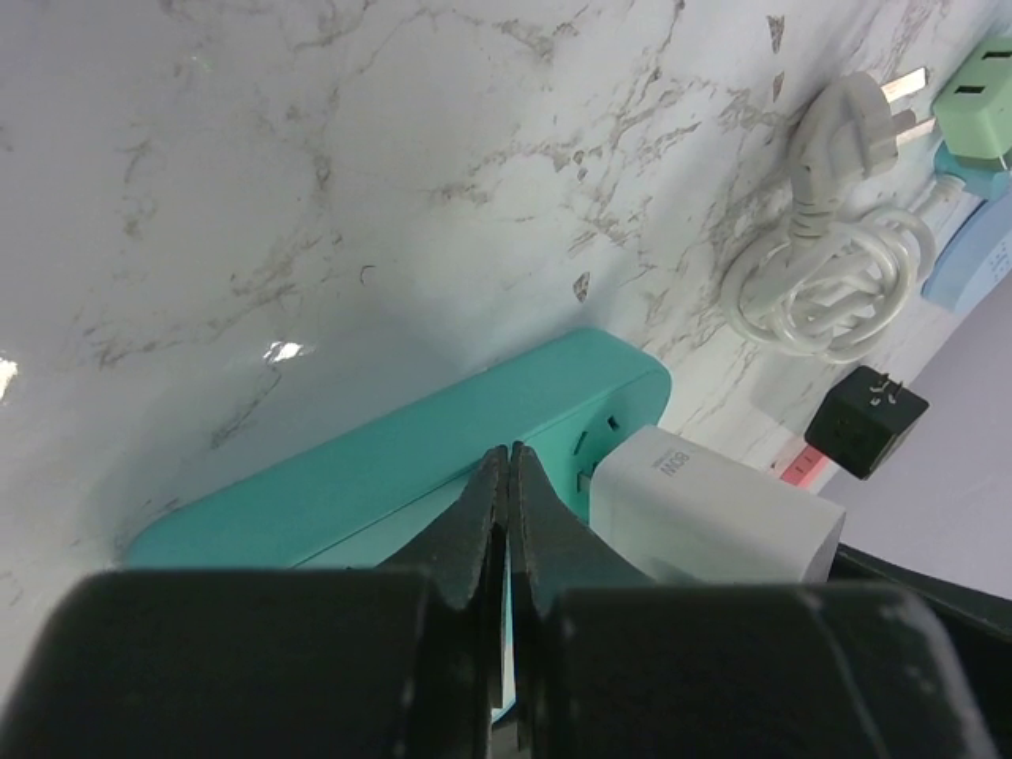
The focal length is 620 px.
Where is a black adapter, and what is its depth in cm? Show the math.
Position in the image: (862, 419)
Endpoints: (835, 460), (891, 381)
Apparent size = √((891 - 835)² + (460 - 381)²) = 97 px
Real size ≈ 7.7 cm
Distance = focal length · real size / apparent size = 620 · 7.7 / 97 = 49.2 cm
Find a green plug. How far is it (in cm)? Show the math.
Position in the image: (974, 101)
Endpoints: (972, 54), (972, 166)
Apparent size = 166 - 54 = 112 px
Real size ≈ 5.0 cm
Distance = focal length · real size / apparent size = 620 · 5.0 / 112 = 27.7 cm
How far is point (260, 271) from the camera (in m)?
0.116
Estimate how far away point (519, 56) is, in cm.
12.6
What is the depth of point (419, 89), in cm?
11.6
